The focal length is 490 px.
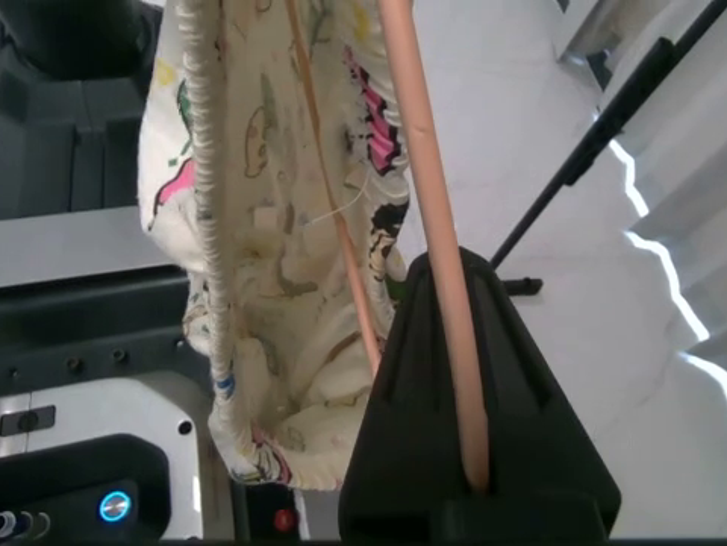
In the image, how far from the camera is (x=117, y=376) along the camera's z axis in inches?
12.33

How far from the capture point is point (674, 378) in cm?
124.5

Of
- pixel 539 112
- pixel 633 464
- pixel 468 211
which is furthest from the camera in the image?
pixel 539 112

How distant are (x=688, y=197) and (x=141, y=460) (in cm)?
157.8

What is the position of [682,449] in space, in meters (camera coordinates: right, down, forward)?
(0.798, 0.443, 1.148)

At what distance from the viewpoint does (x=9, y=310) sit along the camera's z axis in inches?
12.23

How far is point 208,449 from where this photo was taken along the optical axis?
0.294 meters

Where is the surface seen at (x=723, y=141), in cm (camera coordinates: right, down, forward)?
(105.0, -38.3, 132.8)

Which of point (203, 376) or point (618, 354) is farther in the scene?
point (618, 354)

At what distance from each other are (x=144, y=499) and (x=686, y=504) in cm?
126.3

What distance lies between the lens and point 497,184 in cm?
147.3

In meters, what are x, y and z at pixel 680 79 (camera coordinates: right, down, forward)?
(1.006, -0.614, 1.456)

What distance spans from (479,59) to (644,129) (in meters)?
0.635

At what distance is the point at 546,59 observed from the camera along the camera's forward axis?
1.836 m

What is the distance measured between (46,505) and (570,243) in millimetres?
1399

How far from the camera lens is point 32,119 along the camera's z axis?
14.49 inches

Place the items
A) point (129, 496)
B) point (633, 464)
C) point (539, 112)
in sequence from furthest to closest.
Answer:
point (539, 112) → point (633, 464) → point (129, 496)

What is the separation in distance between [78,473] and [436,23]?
1898 mm

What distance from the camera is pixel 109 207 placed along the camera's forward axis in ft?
1.123

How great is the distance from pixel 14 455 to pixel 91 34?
0.904 feet

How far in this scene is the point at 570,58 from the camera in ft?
6.087

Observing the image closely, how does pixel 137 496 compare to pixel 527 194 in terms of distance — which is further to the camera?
pixel 527 194

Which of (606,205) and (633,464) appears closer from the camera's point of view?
(633,464)
